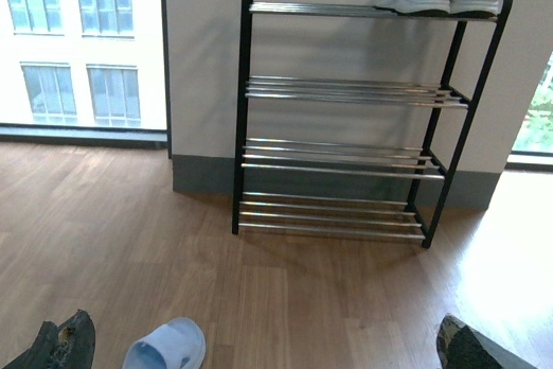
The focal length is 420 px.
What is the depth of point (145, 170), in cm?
144.0
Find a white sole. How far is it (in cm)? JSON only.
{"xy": [407, 0], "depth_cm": 76.9}
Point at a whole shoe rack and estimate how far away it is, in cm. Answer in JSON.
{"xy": [259, 210], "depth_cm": 119.4}
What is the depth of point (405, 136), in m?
1.161
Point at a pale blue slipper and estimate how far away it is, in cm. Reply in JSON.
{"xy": [166, 357], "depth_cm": 64.9}
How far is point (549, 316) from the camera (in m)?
0.841
